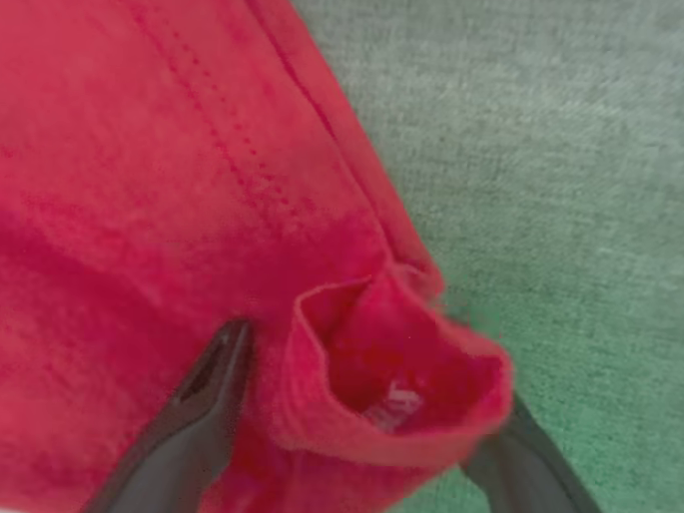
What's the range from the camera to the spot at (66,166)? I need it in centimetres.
9.1 centimetres.
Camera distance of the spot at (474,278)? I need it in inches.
3.4 inches.
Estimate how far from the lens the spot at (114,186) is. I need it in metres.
0.091 metres.
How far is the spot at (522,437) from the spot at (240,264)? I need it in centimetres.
5.6 centimetres.
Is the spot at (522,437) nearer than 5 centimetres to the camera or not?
No.
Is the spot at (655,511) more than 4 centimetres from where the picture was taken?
Yes.
